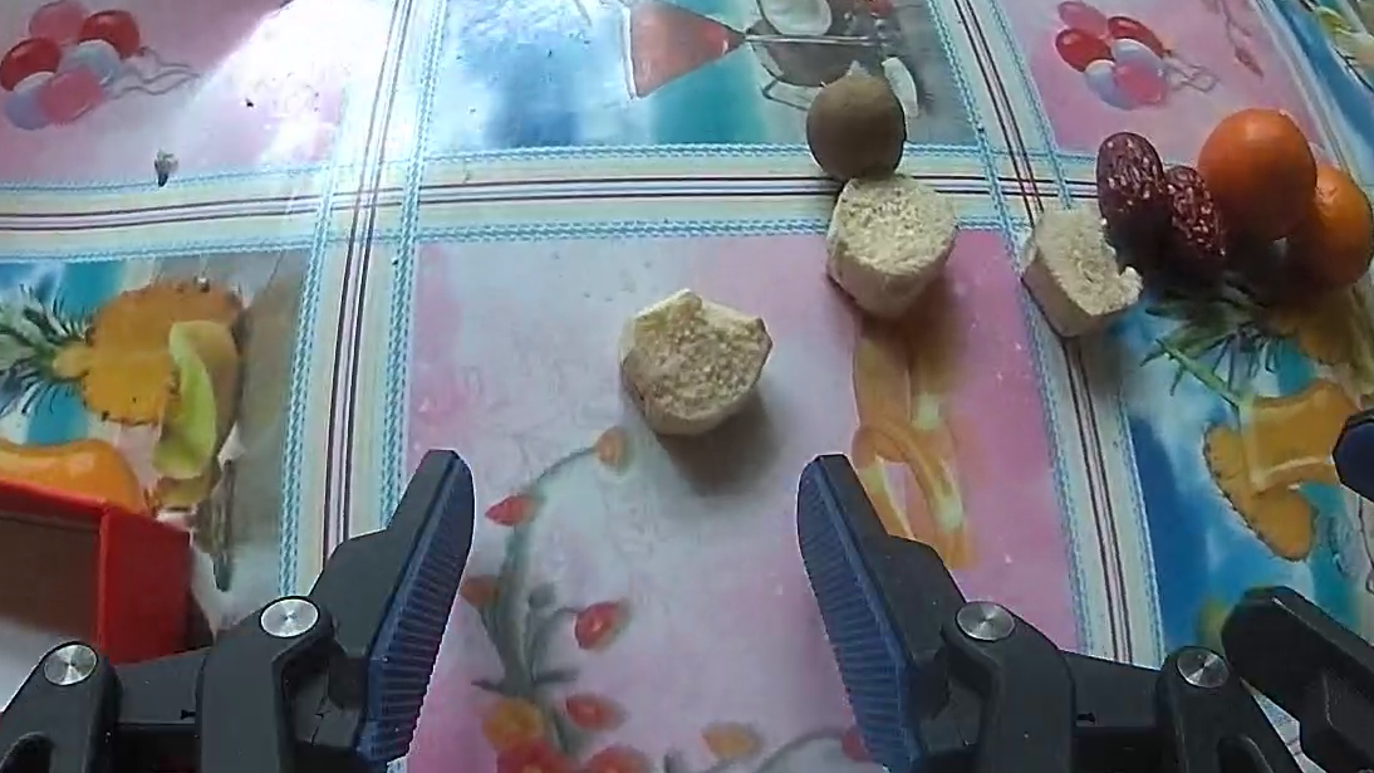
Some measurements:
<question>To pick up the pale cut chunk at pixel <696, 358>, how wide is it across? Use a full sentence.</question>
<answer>The width of the pale cut chunk at pixel <696, 358> is 0.025 meters.</answer>
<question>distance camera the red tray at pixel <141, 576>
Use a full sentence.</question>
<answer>From the lens, the red tray at pixel <141, 576> is about 0.105 meters away.</answer>
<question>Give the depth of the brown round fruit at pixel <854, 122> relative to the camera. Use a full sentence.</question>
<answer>The z-distance from the camera to the brown round fruit at pixel <854, 122> is 0.148 meters.</answer>
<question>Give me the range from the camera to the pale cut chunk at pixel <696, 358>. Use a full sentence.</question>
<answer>From the lens, the pale cut chunk at pixel <696, 358> is about 0.132 meters away.</answer>
